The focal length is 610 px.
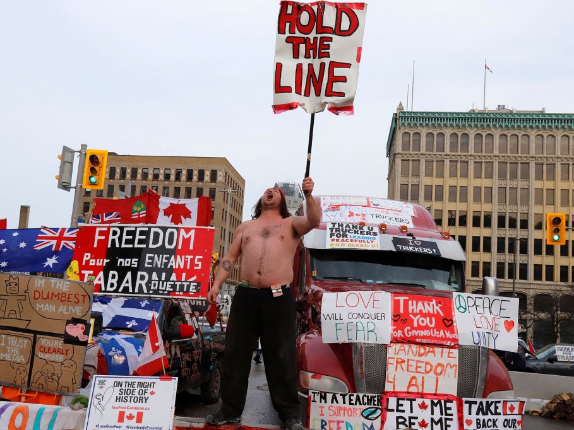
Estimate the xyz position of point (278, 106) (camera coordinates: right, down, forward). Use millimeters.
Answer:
(-89, -1093, 6089)

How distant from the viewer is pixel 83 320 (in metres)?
5.36

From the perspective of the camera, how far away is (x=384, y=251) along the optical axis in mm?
7671

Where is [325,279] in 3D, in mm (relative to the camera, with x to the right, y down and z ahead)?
(477, 803, 7543)

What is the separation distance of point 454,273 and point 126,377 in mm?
4631

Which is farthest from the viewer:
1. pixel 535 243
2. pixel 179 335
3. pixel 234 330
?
pixel 535 243

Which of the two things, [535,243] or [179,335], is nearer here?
[179,335]

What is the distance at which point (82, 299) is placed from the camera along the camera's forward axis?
540cm

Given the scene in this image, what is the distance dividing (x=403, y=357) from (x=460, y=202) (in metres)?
73.1

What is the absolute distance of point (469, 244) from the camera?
74.3 meters

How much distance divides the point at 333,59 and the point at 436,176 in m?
72.7

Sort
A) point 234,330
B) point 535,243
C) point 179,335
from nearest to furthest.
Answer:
point 234,330 → point 179,335 → point 535,243

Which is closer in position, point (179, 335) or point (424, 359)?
point (424, 359)

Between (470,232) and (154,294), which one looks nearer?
(154,294)

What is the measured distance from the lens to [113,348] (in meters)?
6.41

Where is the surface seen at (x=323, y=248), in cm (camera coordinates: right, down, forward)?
(46, 42, 762)

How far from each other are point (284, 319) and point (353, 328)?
82 cm

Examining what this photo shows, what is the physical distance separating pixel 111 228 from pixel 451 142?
71830mm

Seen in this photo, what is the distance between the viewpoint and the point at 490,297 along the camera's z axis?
5.81 metres

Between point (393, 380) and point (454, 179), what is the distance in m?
73.7

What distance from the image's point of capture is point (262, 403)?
33.7 ft

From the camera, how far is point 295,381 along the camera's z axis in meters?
5.18

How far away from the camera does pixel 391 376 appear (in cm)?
558
